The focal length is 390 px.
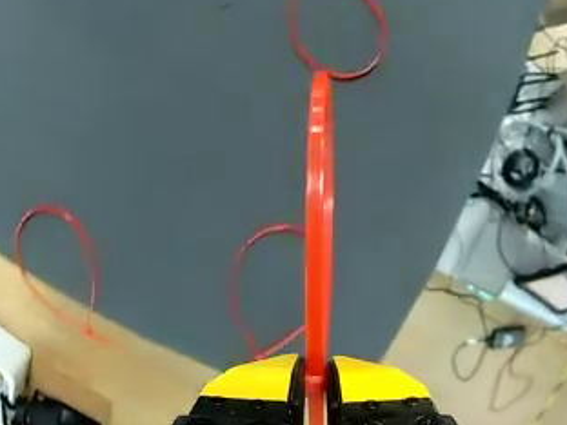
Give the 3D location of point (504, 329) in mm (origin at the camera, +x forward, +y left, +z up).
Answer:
(1294, -859, -479)

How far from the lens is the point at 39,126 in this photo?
0.324 metres

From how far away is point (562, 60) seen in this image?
1220mm

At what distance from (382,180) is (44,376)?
1.417m

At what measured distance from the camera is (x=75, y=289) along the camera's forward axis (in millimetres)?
354

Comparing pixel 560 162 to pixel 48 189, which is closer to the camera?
pixel 48 189

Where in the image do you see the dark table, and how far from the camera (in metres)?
(188, 71), 0.336 metres

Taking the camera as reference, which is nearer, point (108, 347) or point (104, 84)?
point (104, 84)

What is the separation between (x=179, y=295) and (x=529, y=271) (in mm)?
962

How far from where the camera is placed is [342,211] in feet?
1.230

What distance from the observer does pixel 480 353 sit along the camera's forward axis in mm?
1327

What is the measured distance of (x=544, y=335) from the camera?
1.371 meters

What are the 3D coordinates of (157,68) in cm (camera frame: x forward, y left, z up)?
(33.2, 12.2, 13.4)

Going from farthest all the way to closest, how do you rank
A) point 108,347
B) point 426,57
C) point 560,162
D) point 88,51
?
point 108,347
point 560,162
point 426,57
point 88,51

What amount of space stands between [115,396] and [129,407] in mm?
66

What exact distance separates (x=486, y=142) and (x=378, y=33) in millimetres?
173

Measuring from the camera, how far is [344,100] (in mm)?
359

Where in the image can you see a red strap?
[317, 200]

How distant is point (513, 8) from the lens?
0.366 meters
